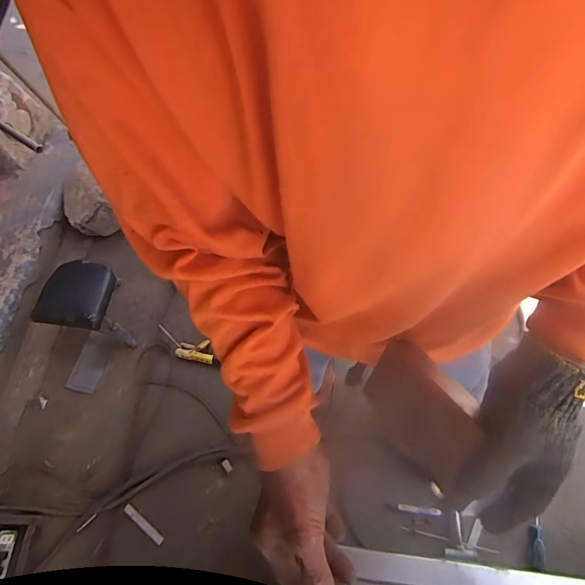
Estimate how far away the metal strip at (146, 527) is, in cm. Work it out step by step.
Edge pixels: (124, 506), (162, 543)
Real size parallel to the image plane ≈ 14.1 cm
Size in pixels = √((162 - 124)² + (543 - 506)²) = 53 px
Focal length ≈ 390 px
Depth = focal length · real size / size in pixels = 390 · 14.1 / 53 = 103.8 cm
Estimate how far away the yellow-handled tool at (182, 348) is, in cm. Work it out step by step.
Edge pixels: (158, 324), (215, 364)
Real size parallel to the image plane ≈ 21.4 cm
Size in pixels = √((215 - 158)² + (364 - 324)²) = 70 px
Depth = focal length · real size / size in pixels = 390 · 21.4 / 70 = 119.2 cm
